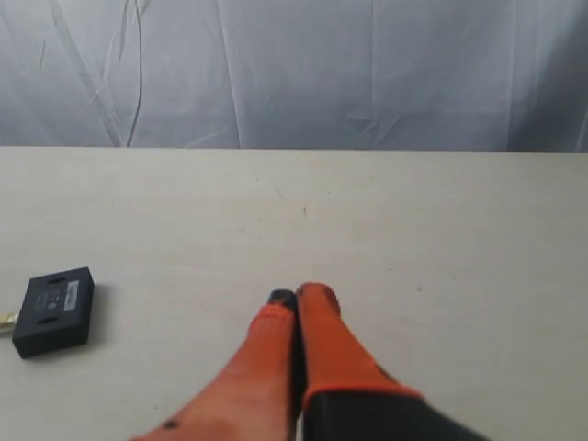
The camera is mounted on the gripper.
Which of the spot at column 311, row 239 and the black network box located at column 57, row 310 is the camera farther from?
spot at column 311, row 239

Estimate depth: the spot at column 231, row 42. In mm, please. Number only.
754

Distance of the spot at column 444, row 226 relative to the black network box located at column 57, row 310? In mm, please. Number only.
414

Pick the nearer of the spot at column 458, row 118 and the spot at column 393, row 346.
spot at column 393, row 346

